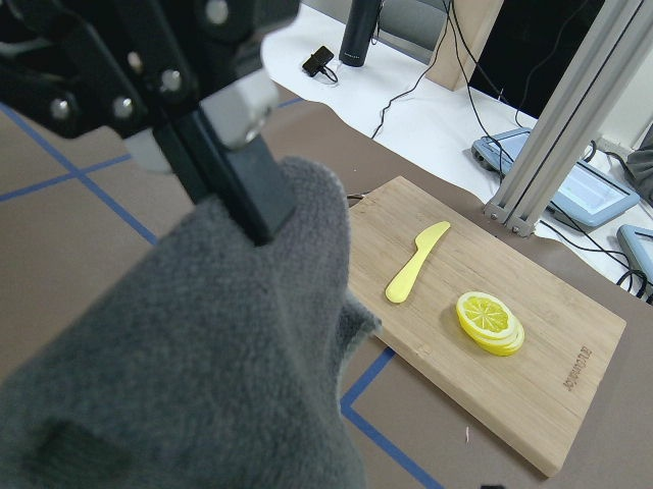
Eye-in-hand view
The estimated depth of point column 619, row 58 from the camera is 0.478 metres.
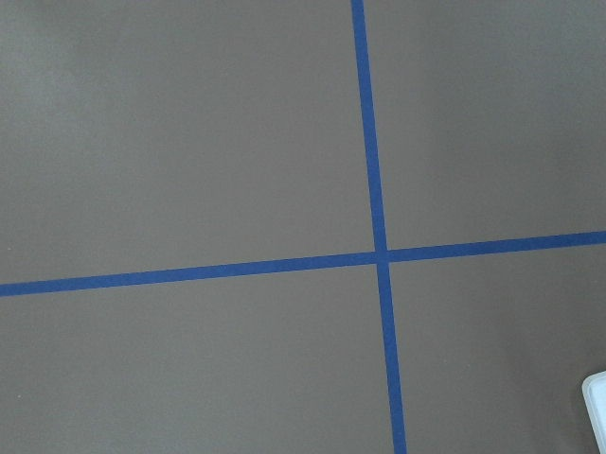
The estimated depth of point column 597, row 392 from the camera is 0.337 metres.
